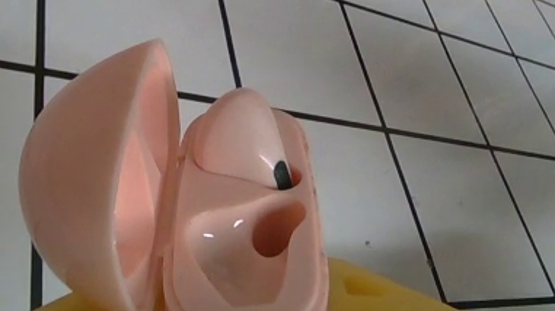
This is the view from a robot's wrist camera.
Shove the seated earbud @ (238,143) toward the lid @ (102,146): does it go left or right in this picture?
left
If someone assumed the pale pink charging case @ (128,220) was exactly as large as the seated earbud @ (238,143), would they overestimate or underestimate the size of the pale pink charging case @ (128,220)?
underestimate
From the camera's view, which side of the seated earbud @ (238,143) faces away from the lid, left or right, so a sideways reach there won't hit the lid?
right
If the pale pink charging case @ (128,220) and the seated earbud @ (238,143) were each packed in a box cut exactly to size, which box would the seated earbud @ (238,143) go into, the bigger box or the smaller box?
the smaller box
